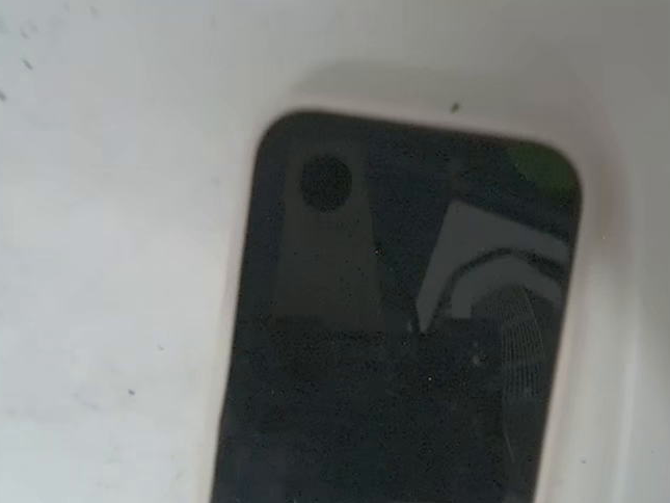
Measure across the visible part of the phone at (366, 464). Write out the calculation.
Real size ≈ 7.4 cm
Endpoints: (218, 442), (537, 491)
Size in the image = sqrt((537 - 218)^2 + (491 - 442)^2) = 323 px
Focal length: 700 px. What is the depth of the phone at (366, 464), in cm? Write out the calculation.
Distance = focal length * real size / size in the image = 700 * 7.4 / 323 = 16.0 cm
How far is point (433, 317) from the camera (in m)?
0.16
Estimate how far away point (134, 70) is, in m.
0.16
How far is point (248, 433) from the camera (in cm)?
16.3
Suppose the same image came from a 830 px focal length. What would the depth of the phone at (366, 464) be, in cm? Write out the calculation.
Distance = focal length * real size / size in the image = 830 * 7.4 / 323 = 19.0 cm
